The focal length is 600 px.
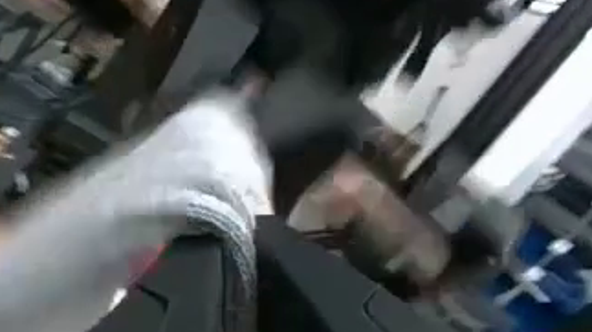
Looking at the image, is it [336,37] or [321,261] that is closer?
[321,261]

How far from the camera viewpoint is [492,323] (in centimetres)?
390.5

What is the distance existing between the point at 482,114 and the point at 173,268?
61.7cm

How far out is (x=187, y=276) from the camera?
78 millimetres

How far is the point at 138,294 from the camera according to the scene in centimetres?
7.3

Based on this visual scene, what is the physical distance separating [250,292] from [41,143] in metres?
0.581

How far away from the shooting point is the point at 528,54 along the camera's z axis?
0.642 metres

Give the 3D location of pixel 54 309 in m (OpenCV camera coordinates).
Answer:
(-0.041, 0.024, 0.097)

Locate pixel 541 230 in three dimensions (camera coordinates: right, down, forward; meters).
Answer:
(1.565, 0.413, 4.230)

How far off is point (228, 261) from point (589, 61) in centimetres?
432.6

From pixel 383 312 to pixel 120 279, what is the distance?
0.046 metres

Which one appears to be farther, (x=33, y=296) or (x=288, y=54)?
(x=288, y=54)

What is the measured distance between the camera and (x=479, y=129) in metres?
0.660

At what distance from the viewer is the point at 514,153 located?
4.061 metres

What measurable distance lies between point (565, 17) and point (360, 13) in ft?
1.675

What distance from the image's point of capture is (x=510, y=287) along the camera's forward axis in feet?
13.685

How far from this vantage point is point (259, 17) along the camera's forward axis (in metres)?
0.190

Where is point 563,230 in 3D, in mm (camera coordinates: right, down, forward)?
(1695, 409, 4222)

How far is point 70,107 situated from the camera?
0.603 metres

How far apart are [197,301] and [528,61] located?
2.073ft
